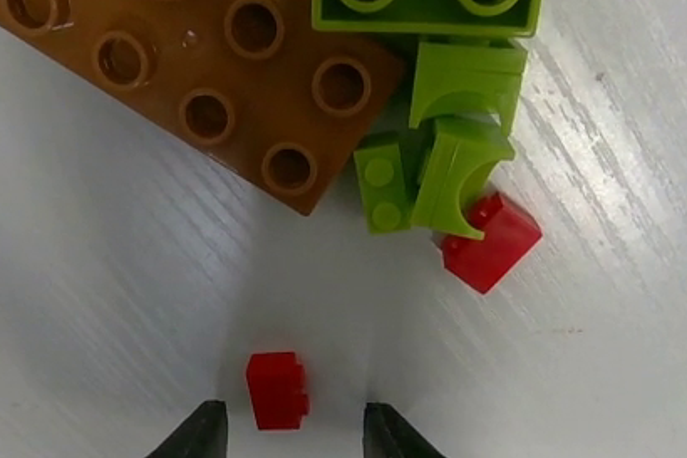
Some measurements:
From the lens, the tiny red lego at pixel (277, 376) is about 14.3 centimetres away.
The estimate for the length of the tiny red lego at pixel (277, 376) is 1.8 centimetres.
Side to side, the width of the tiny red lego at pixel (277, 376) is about 1.2 centimetres.
